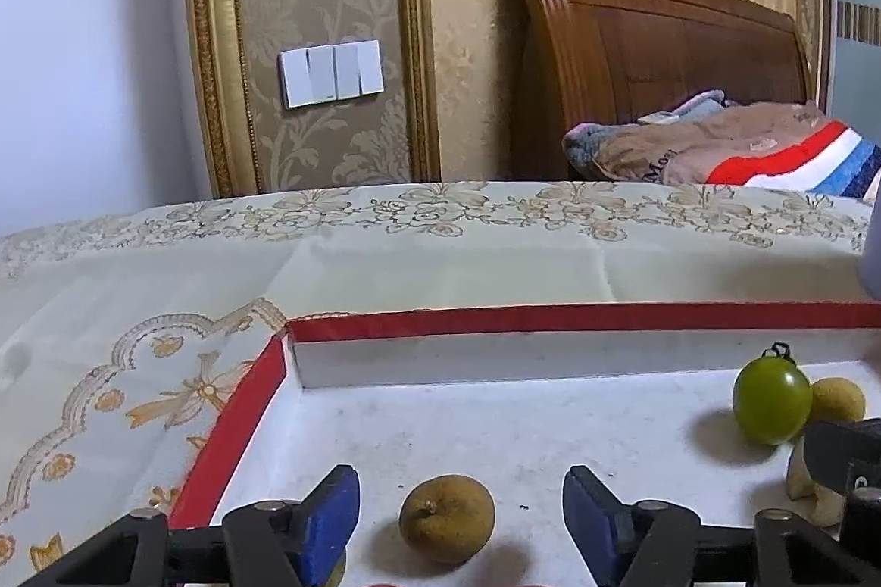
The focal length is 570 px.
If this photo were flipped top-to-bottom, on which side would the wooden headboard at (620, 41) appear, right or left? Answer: Right
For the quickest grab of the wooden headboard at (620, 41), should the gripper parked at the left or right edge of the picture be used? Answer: Right
